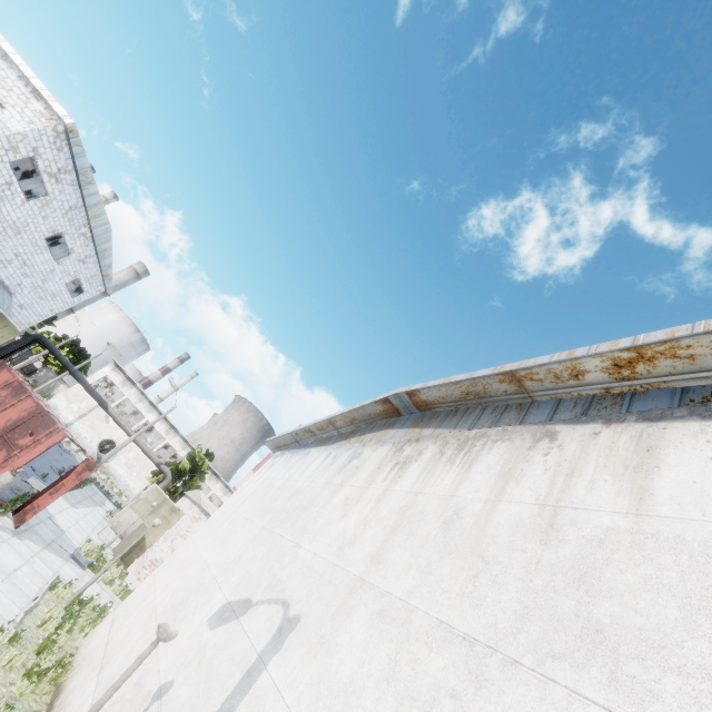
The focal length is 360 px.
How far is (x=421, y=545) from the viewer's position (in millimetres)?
4262

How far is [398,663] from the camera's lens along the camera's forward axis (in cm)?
319

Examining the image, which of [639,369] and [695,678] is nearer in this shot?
[695,678]

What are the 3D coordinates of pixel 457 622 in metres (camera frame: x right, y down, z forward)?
(0.90, 2.35, 3.14)

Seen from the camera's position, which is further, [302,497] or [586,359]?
[302,497]

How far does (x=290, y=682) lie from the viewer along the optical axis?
3.84 meters

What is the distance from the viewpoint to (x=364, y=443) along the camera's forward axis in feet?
27.8

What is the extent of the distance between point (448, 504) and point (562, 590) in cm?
182

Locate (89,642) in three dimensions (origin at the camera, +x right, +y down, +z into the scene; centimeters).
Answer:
(-734, 789, 980)

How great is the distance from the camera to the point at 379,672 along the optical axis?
3236 mm

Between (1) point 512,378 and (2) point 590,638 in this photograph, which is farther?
(1) point 512,378

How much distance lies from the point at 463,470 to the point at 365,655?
2443 mm

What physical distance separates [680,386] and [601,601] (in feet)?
7.93

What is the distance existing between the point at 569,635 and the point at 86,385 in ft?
127

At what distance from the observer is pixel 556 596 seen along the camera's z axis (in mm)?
2771

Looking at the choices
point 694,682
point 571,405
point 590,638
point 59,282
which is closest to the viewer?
point 694,682

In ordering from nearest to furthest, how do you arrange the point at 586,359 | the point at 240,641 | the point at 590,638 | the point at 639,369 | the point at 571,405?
the point at 590,638 → the point at 639,369 → the point at 586,359 → the point at 571,405 → the point at 240,641

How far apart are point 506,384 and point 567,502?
222 centimetres

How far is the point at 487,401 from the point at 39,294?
32.4m

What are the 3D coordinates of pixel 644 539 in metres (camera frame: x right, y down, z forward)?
(2.19, 1.39, 2.70)

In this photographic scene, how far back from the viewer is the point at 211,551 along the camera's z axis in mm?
9344

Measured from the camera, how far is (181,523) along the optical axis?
21750mm

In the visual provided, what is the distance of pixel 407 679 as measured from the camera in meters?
3.01
